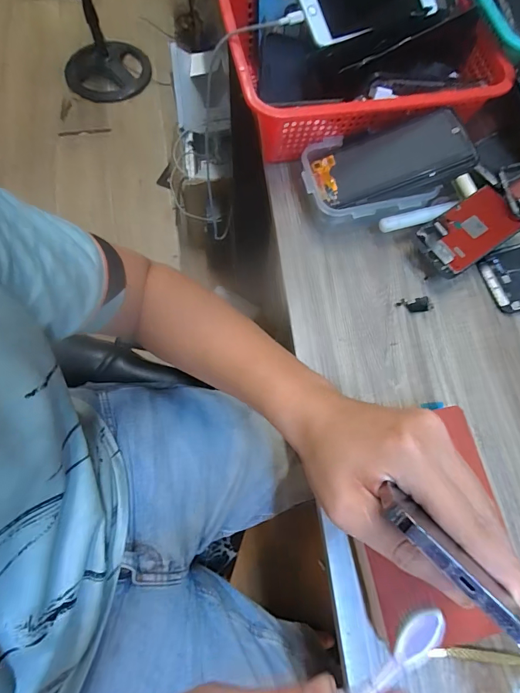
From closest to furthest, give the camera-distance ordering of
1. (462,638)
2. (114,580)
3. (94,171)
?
(462,638)
(114,580)
(94,171)

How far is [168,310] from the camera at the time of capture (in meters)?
0.348

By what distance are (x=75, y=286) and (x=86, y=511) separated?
0.648 ft

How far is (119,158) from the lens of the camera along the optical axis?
4.414 ft

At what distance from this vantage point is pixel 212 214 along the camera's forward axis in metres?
0.960

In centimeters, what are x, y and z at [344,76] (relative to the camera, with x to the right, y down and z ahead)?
(8.9, -28.5, 38.6)

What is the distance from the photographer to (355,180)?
39.0cm

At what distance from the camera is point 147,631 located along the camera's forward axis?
434mm

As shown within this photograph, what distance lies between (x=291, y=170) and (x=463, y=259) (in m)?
0.221

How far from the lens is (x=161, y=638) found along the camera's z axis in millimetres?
437

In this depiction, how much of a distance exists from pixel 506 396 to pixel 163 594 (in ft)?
1.368

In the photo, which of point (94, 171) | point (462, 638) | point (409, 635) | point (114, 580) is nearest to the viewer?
point (409, 635)

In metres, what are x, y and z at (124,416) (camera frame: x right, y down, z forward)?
(-0.168, 0.085, 0.491)

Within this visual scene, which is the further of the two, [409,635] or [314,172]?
[314,172]

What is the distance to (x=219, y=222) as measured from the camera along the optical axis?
0.966 meters

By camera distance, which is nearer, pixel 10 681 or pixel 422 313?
pixel 10 681

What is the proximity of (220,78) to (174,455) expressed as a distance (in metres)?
0.955

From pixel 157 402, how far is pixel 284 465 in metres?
0.185

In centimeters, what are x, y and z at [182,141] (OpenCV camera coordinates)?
(-19.8, -52.9, 96.1)

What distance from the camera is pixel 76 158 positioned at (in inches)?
54.02

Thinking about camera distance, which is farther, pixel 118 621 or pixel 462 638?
pixel 118 621

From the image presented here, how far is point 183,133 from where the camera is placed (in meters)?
0.977

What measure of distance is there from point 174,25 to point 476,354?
1893mm
